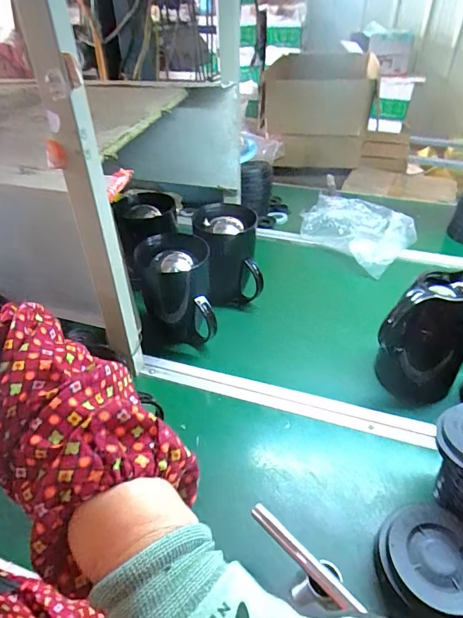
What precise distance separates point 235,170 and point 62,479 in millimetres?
968

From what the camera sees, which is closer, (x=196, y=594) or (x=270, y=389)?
(x=196, y=594)

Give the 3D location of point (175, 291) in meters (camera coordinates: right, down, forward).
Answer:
(-0.099, -0.032, 0.732)

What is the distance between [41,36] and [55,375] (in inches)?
13.52

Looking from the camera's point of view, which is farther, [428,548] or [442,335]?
[442,335]

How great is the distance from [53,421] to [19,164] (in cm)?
54.1

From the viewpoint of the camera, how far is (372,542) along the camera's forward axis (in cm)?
51.6

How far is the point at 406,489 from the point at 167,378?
0.411 metres

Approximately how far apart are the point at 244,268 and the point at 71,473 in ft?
2.178

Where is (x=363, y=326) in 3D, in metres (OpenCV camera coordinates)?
(0.307, 0.040, 0.962)

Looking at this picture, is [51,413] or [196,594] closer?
[196,594]

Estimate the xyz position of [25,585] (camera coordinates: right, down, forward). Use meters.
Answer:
(-0.199, 0.266, 0.398)

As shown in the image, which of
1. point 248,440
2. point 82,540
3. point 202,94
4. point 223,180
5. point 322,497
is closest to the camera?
point 82,540

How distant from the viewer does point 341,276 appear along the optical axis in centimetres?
100.5

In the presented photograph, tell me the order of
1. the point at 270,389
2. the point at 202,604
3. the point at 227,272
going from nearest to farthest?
the point at 202,604, the point at 270,389, the point at 227,272

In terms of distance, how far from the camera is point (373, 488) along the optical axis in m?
0.570

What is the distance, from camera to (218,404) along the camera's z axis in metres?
0.681

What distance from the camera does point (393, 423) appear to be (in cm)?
64.7

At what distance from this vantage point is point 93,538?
0.214 m

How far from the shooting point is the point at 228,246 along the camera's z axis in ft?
2.673

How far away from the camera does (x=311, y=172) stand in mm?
1718

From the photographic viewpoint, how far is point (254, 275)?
0.865m

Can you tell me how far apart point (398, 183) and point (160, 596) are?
1803 mm
